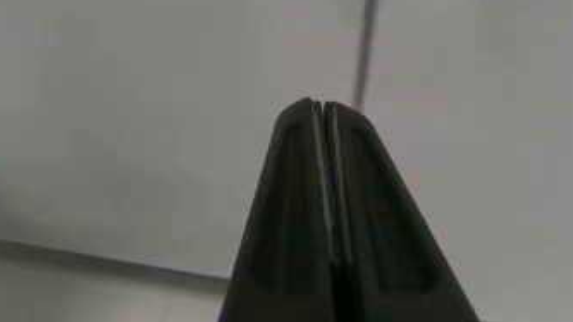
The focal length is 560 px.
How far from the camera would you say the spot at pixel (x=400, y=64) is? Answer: 35.4 centimetres.
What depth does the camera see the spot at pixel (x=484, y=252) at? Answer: 51.5 centimetres.
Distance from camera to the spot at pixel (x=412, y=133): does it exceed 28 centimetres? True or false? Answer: True.
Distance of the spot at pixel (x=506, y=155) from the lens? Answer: 40.7 centimetres.
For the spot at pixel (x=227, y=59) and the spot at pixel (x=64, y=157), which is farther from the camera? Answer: The spot at pixel (x=64, y=157).
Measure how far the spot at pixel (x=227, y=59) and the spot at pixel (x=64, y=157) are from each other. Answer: 21.2 centimetres.
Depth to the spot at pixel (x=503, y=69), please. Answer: 34.6 centimetres.
